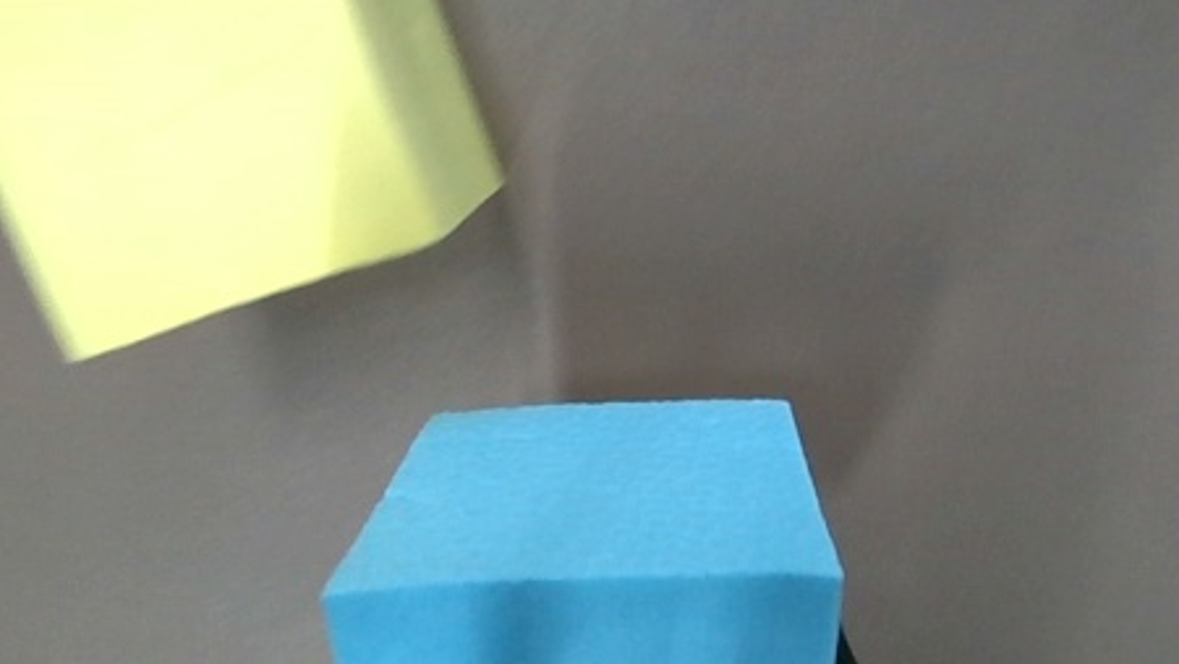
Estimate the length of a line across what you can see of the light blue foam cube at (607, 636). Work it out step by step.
Physical span ≈ 5.7 cm
Endpoints: (333, 636), (835, 636)
Span in the image = 835 - 333 = 502 px
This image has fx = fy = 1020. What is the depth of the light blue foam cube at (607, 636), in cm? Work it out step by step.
Depth = focal length × physical span / span in the image = 1020 × 5.7 / 502 = 11.6 cm
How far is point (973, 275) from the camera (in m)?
0.209
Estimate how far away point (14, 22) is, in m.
0.140
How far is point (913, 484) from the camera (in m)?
0.219
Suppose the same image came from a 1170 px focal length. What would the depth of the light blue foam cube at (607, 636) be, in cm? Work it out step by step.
Depth = focal length × physical span / span in the image = 1170 × 5.7 / 502 = 13.3 cm
